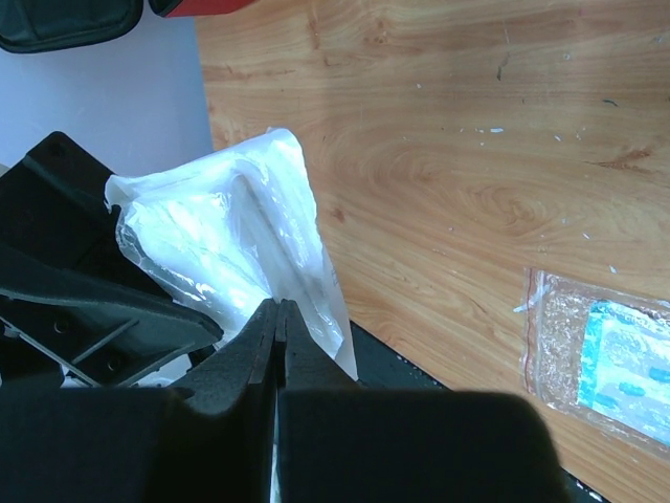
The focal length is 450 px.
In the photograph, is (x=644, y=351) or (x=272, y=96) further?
(x=272, y=96)

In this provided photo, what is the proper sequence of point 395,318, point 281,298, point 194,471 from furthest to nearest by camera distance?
point 395,318 → point 281,298 → point 194,471

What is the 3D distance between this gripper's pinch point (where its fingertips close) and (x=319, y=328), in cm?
2.1

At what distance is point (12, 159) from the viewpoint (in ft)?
1.95

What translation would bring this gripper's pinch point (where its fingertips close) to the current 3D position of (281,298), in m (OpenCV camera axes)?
(0.000, -0.003, 0.005)

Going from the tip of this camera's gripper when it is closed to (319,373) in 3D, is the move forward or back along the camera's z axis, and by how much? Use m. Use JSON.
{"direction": "back", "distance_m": 0.064}

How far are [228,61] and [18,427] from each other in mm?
607

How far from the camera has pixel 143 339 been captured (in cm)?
18.2

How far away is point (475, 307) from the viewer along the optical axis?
0.33 metres

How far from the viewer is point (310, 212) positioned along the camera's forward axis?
0.16 metres

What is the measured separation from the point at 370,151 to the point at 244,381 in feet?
1.06

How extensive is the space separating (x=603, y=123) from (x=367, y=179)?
0.20 meters

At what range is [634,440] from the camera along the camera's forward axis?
259mm

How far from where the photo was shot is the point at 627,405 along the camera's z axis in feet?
0.83

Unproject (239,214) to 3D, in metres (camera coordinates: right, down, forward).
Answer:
(-0.032, -0.012, 0.146)

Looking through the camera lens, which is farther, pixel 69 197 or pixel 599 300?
pixel 599 300

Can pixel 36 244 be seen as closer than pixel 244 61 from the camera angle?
Yes

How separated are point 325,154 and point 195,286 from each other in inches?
11.77

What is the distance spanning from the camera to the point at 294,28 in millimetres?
425

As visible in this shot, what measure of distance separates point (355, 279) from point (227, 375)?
375 mm

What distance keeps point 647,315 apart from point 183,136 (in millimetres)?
669

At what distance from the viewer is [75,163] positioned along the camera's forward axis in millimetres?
200

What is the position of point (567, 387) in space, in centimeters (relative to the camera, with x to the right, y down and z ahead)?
(14.0, 8.2, 28.4)

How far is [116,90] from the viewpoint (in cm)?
64.4

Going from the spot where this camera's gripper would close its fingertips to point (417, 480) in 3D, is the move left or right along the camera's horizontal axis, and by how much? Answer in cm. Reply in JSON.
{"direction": "right", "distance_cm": 2.4}

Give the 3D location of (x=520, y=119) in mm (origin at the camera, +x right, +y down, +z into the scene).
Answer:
(105, -75, 263)

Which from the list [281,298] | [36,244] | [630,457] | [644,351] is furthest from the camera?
[630,457]
